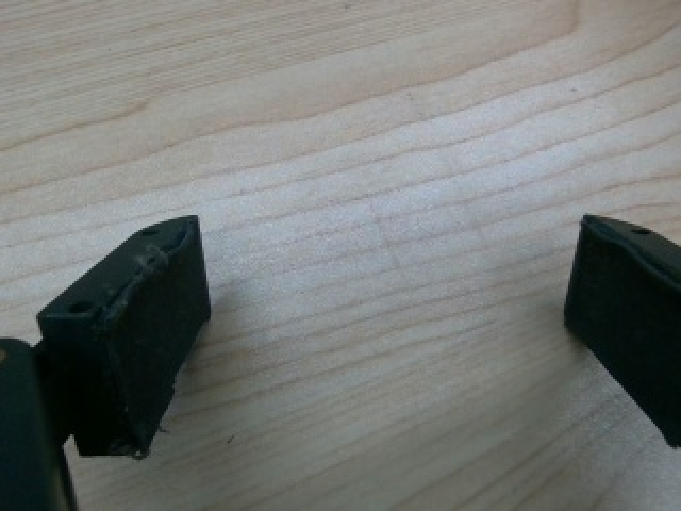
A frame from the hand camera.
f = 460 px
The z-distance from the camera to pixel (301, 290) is 102 mm.
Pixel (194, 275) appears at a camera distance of 83 mm.
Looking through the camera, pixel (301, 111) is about 123 mm away.
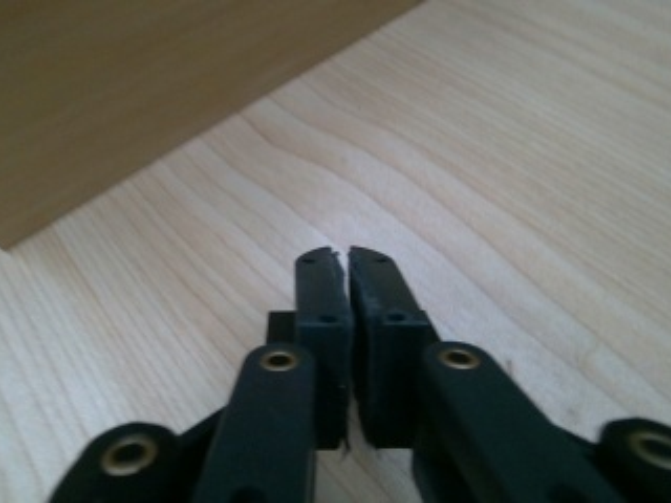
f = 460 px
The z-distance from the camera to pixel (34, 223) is 123 mm.
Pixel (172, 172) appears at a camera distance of 139 mm.
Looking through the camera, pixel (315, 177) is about 141 mm away.
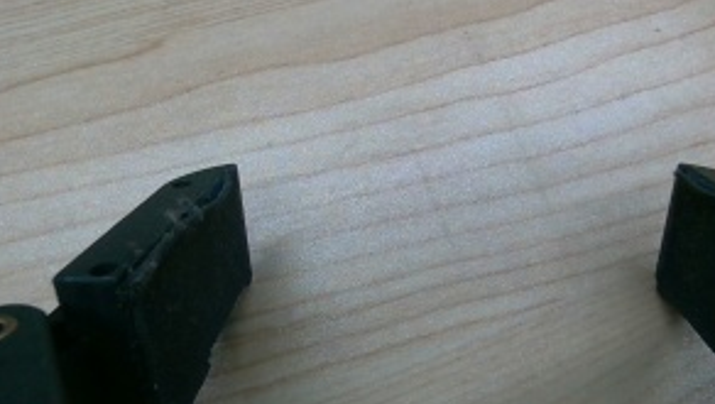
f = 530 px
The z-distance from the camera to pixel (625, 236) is 98 mm.
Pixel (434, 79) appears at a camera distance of 118 mm.
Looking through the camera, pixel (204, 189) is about 82 mm away.
